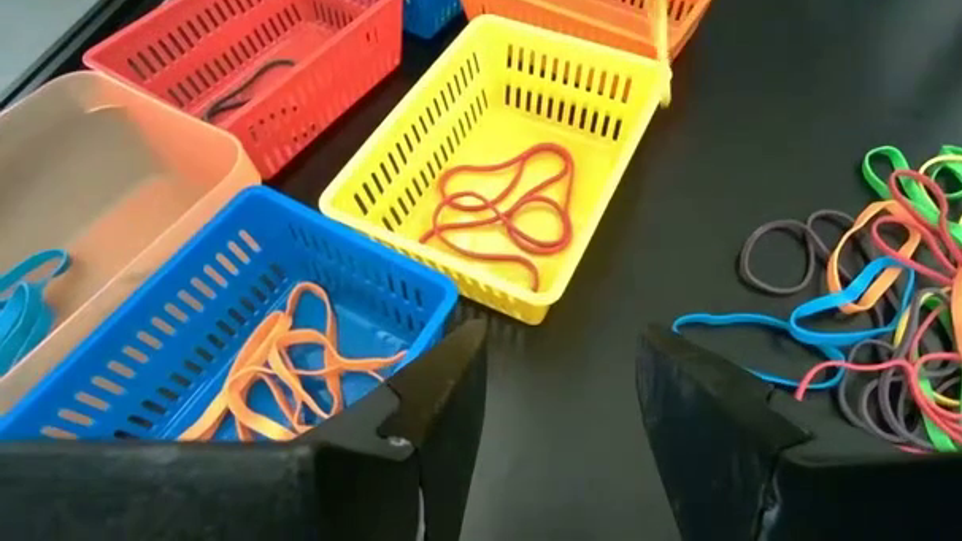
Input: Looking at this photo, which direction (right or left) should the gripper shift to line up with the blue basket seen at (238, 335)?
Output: Left.
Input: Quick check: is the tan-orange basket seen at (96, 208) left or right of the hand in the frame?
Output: Left.
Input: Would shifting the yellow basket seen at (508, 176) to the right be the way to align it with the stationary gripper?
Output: Yes.
